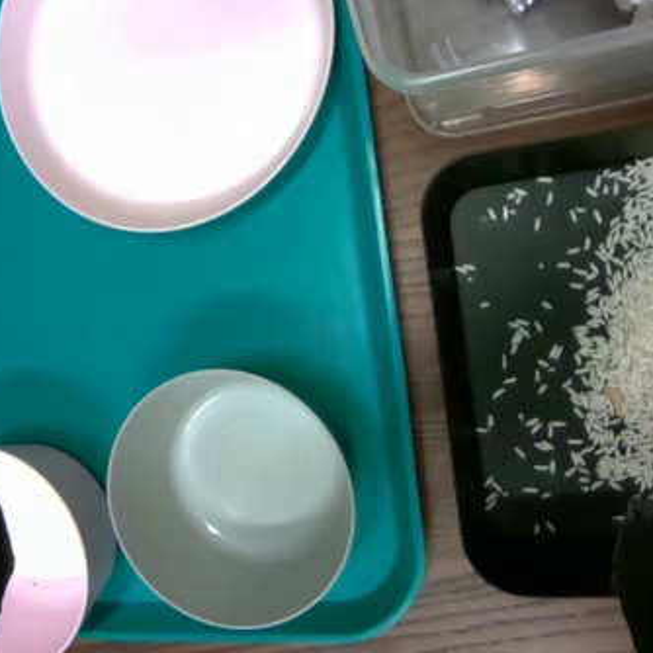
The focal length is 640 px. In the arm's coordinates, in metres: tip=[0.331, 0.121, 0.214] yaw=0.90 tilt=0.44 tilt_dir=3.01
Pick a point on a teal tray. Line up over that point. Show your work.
Teal tray: pixel (100, 309)
Where the gripper would land: (419, 348)
Offset right in the picture ≈ -0.176 m
Offset up in the picture ≈ 0.015 m
Picture right, in the arm's axes = (cos(yaw), sin(yaw)) = (cos(0.90), sin(0.90)) = (0.622, 0.783)
Picture up, in the arm's axes = (-sin(yaw), cos(yaw)) = (-0.783, 0.622)
Move = offset right · picture right + offset up · picture up = -0.176 · (0.622, 0.783) + 0.015 · (-0.783, 0.622) = (-0.121, -0.128) m
Target = tip + move = (0.331, 0.121) + (-0.121, -0.128) = (0.210, -0.007) m
Length of the move = √((-0.121)² + (-0.128)²) = 0.176 m
Lined up before the move (within 0.02 m)? 0.176 ≥ 0.02, so no
